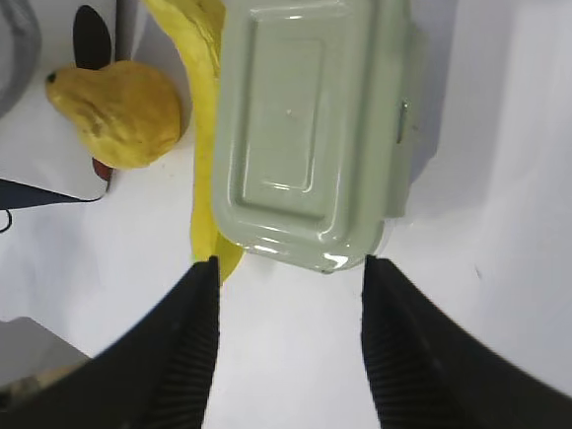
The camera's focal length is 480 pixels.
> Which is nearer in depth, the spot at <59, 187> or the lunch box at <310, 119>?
The lunch box at <310, 119> sits closer.
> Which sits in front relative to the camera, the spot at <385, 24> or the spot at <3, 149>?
Pretty sure it's the spot at <385, 24>.
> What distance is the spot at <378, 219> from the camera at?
213 mm, roughly.
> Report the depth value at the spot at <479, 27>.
It's 234 mm away.
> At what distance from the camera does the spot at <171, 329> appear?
Roughly 86 mm.
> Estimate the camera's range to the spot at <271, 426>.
It's about 335 mm away.
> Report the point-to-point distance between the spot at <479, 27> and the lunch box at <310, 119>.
Around 98 mm, point to point.
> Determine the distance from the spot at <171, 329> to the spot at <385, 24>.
They're about 163 mm apart.
